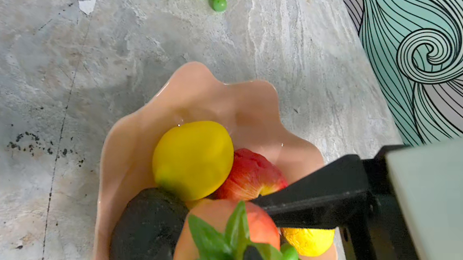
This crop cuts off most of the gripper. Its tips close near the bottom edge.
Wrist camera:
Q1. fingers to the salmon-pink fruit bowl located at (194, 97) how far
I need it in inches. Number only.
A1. 7.3

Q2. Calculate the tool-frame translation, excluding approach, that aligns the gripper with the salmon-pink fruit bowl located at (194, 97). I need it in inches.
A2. left: 0.4, then down: 1.2

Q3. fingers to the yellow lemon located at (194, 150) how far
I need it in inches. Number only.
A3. 5.0

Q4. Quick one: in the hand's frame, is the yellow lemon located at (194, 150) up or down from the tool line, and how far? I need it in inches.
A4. down: 1.7

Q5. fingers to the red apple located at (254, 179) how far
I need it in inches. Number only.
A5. 6.2

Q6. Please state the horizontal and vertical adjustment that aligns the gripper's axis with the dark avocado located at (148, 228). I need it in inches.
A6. left: 1.4, then down: 2.2

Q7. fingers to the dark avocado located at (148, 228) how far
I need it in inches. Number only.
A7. 3.4

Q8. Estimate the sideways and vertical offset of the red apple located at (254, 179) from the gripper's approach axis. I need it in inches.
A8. right: 1.8, then down: 3.2

